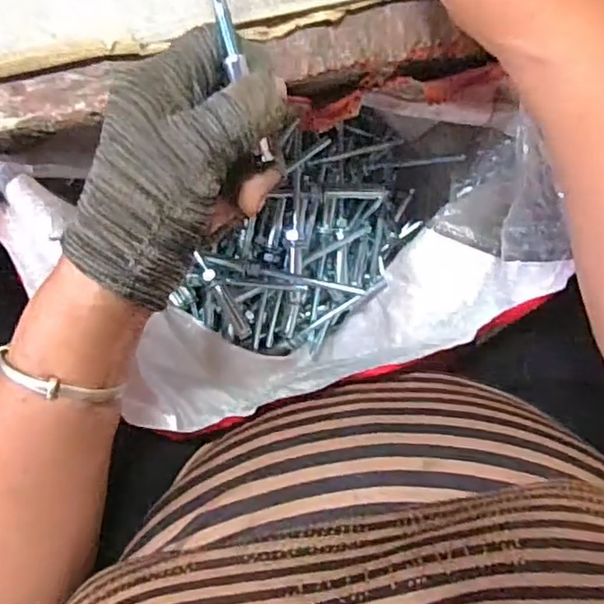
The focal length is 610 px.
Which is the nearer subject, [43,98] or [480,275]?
[43,98]

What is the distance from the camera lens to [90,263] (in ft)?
0.837

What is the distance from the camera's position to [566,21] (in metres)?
0.281

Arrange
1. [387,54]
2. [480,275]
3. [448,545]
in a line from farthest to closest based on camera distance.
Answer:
[480,275] → [387,54] → [448,545]

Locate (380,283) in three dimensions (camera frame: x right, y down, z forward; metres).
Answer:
(0.065, -0.015, 0.518)

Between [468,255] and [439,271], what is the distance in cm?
2.6

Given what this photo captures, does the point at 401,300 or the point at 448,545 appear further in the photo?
the point at 401,300

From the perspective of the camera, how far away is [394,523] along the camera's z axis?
258 mm

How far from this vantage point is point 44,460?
27.7 centimetres

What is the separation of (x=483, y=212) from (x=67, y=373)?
32.5 centimetres

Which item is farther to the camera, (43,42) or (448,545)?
(43,42)

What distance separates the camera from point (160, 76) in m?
0.262

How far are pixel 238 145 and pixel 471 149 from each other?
271 millimetres

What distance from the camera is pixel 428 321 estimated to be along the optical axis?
489 mm

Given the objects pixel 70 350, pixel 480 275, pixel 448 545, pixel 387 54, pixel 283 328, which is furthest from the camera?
pixel 283 328

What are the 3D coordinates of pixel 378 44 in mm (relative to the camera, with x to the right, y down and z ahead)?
(41, -140, 344)

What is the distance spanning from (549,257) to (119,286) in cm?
28.1

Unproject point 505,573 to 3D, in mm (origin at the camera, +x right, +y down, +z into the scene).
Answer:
(72, 97, 217)

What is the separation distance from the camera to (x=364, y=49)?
34.2cm

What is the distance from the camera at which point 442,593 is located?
0.710 ft

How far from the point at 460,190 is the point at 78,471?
0.352 meters

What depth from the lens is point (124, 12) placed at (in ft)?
1.027

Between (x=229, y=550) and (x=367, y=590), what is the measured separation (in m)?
0.062
